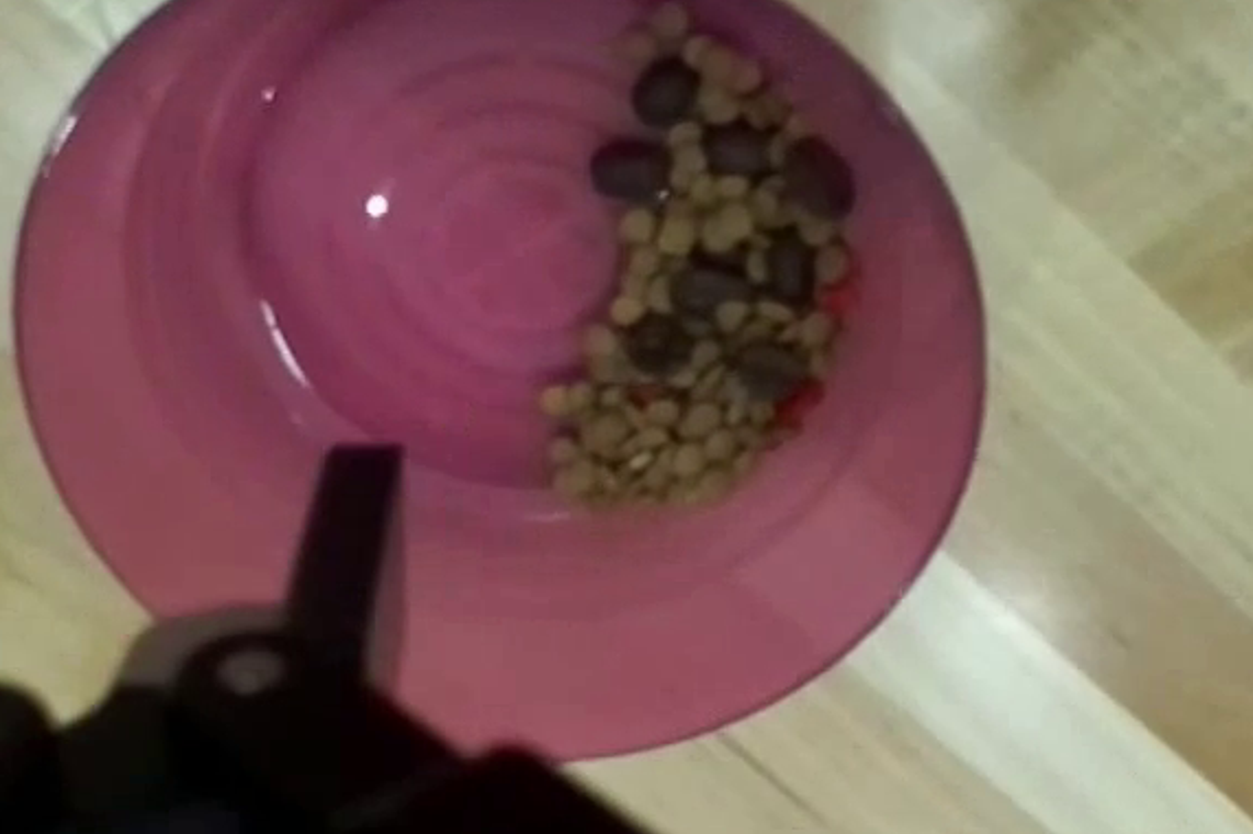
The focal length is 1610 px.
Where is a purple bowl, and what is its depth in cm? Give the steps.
Location: (312, 262)
Endpoints: (63, 129), (951, 509)
Apparent span = sqrt((951 - 63)^2 + (509 - 129)^2) = 966 px
Actual span ≈ 14.8 cm
Distance = focal length * actual span / apparent span = 1610 * 14.8 / 966 = 24.7 cm
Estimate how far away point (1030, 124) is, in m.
0.24
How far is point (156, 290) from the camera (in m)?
0.25
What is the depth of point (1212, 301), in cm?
24.7
